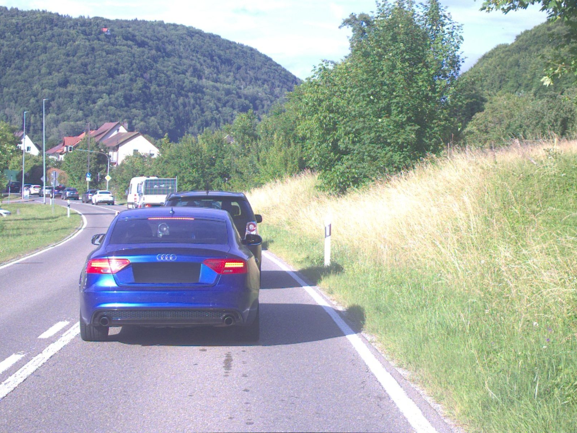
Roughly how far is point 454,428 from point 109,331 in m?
4.99

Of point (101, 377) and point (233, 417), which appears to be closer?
point (233, 417)

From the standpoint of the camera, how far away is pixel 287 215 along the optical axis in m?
49.8

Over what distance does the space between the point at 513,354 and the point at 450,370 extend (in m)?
0.64

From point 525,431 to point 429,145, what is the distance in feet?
131

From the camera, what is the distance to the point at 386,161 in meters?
45.6

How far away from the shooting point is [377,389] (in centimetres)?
988

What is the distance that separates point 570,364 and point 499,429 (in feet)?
4.95

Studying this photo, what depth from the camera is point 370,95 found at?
45.9 meters

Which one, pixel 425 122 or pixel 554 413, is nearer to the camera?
pixel 554 413

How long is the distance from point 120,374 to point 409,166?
3612 centimetres

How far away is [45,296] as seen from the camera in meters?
18.4

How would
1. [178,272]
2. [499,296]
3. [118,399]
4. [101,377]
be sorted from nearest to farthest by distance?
[118,399]
[101,377]
[178,272]
[499,296]

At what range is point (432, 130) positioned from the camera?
46.6 meters

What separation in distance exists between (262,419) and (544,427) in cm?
209

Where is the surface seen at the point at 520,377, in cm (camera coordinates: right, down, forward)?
(165, 114, 879)

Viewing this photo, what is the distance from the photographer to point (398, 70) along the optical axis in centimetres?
4592

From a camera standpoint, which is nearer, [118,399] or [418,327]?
[118,399]

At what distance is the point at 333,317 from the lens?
1566 centimetres

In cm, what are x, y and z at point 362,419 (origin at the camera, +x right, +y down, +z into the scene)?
(51, 137, 842)

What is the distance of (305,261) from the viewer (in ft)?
89.2

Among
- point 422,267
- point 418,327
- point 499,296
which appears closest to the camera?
point 418,327

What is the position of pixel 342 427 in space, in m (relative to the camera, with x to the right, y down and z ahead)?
(0.35, 1.38, 8.16)
